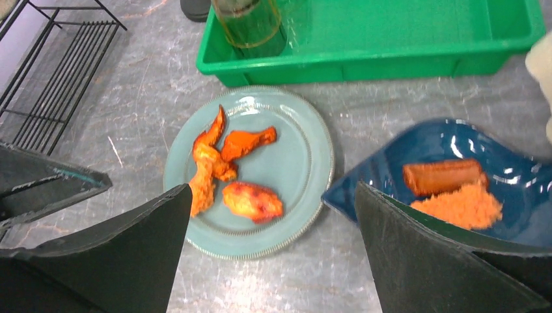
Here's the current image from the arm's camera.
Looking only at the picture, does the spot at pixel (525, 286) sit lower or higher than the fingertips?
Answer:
lower
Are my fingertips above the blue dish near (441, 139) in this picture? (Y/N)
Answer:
N
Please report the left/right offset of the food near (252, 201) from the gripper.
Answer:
left by 0.9 in
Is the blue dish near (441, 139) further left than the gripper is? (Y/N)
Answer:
N
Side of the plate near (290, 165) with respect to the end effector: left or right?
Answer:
right
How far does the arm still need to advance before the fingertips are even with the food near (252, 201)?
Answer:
3.1 in
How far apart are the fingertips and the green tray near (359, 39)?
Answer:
12.5 in
